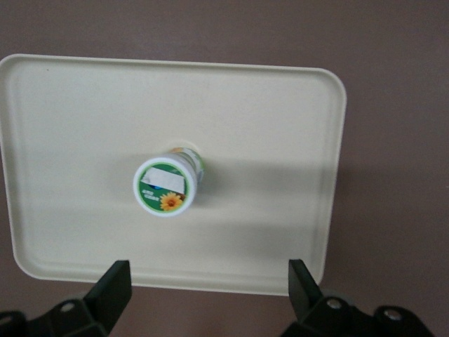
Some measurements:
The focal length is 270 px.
Relative to the gripper, the tray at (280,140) is on the right.
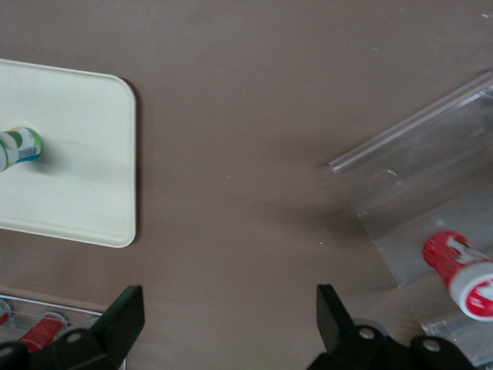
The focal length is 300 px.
Relative to the gripper, the red-lidded gum bottle at (463,274) is on the right.
